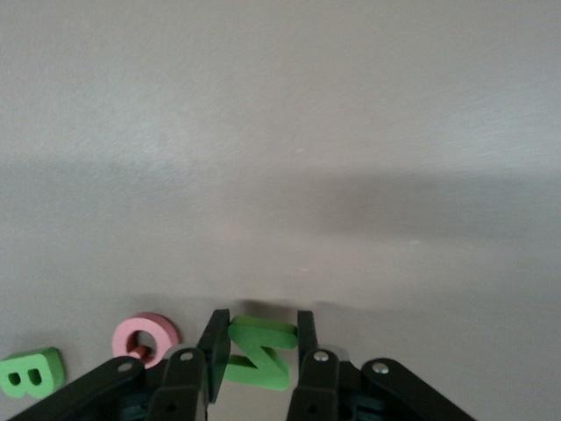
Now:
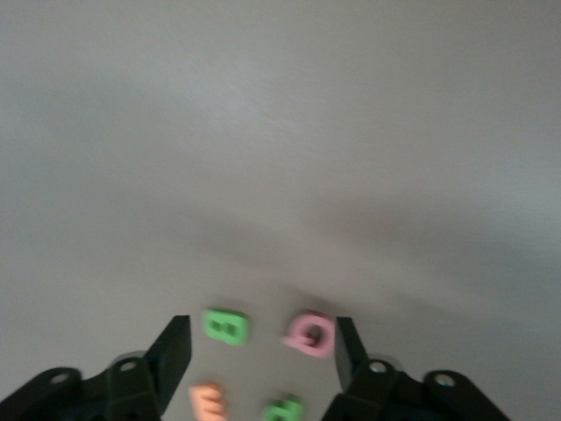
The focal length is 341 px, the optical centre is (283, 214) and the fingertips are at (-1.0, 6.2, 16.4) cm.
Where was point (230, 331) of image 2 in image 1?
[36, 378]
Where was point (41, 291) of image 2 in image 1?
out of view
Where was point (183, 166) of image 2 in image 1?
out of view
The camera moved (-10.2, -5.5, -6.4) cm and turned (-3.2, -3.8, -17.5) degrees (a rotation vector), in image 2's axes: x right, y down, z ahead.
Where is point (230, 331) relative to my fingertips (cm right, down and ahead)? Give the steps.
In image 1: (36, 378)
Lens distortion: small
With the camera's turn undone = (36, 378) rotated by (3.2, 3.8, 17.5) degrees = (41, 276)
Disparity in x = 41 - 230 = -189 px
Pixels from centre = 41 - 283 = -242 px
Depth = (focal length * move right - pixels from centre * move ahead) / disparity = (341 * (-10.2) - (-242) * (-6.4)) / (-189) = (-3478.2 - 1548.8) / (-189) = -5027 / (-189) = 26.6 cm
Right of the camera = (x - centre x) * depth / focal length = (230 - 283) * 26.6 / 341 = -4.1 cm
Down from the camera = (y - centre y) * depth / focal length = (331 - 214) * 26.6 / 341 = 9.1 cm
Offset = (right, down, depth) - fingertips = (-4.1, 9.1, 26.6) - (-1.0, 6.2, 16.4) = (-3.1, 2.9, 10.2) cm
Would the fingertips close on that exact spot? no
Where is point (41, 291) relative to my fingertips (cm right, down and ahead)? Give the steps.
In image 1: out of view, so can't triangulate
Depth by eye: about 29.8 cm
Right of the camera: about -21.4 cm
Down from the camera: about 6.8 cm
Offset = (right, down, depth) - fingertips = (-21.4, 6.8, 29.8) - (-1.0, 6.2, 16.4) = (-20.4, 0.6, 13.4) cm
Would the fingertips close on that exact spot? no
